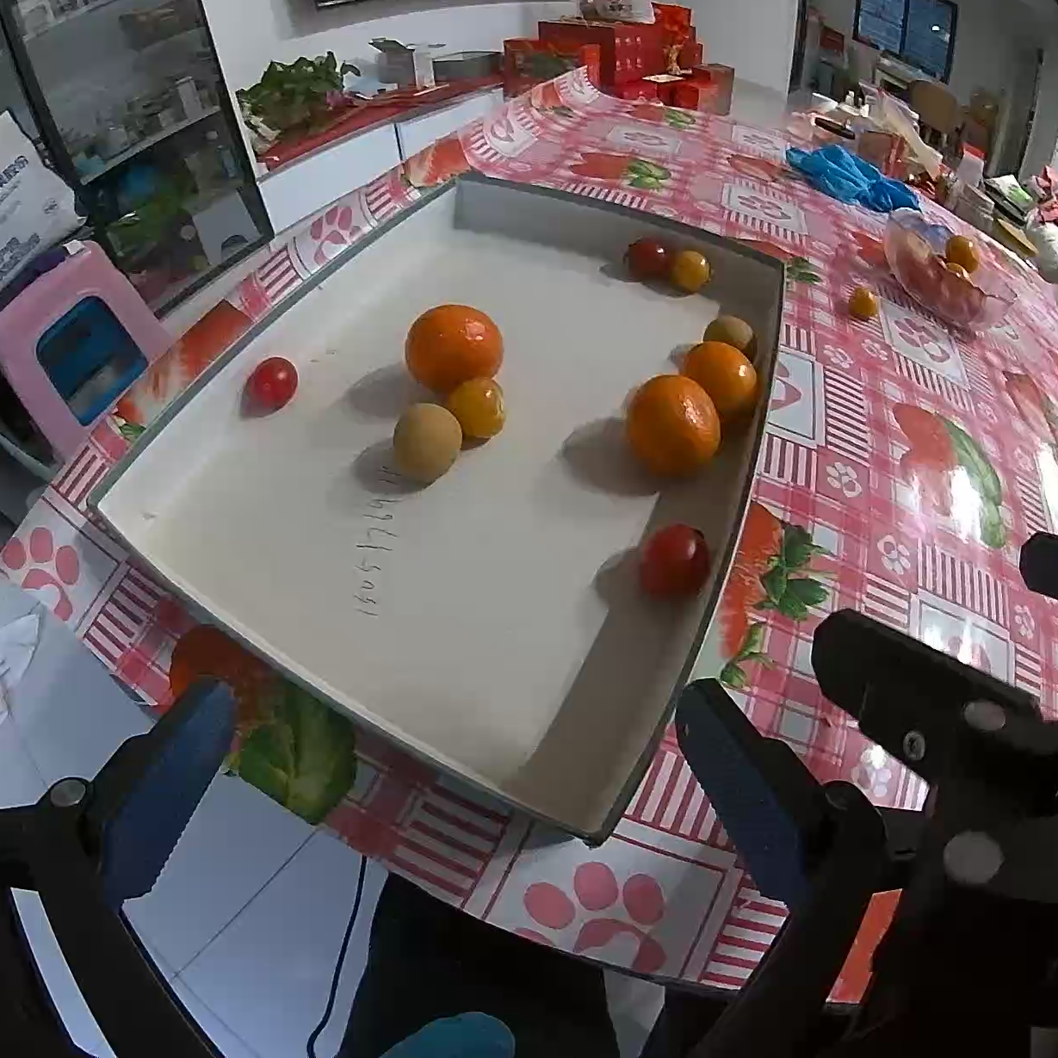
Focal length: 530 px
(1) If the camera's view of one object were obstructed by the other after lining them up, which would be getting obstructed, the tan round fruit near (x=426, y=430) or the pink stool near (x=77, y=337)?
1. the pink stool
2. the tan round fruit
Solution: 1. the pink stool
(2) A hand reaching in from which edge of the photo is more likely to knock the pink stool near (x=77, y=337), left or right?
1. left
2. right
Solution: 1. left
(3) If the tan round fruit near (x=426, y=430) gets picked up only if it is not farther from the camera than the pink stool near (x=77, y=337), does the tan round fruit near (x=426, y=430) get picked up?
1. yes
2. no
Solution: 1. yes
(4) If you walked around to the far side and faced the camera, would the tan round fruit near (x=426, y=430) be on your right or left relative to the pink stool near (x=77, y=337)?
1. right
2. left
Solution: 2. left
